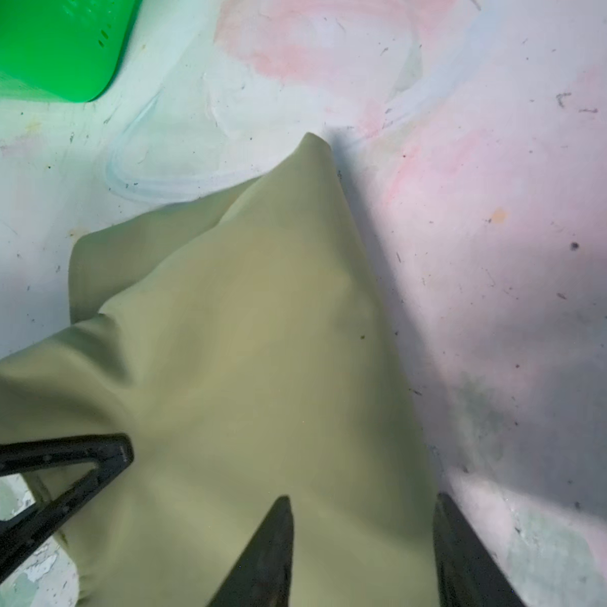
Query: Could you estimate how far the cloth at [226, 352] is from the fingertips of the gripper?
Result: Approx. 10.6 centimetres.
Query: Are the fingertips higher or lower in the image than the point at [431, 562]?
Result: Higher.
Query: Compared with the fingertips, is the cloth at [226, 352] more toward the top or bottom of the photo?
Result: Top.
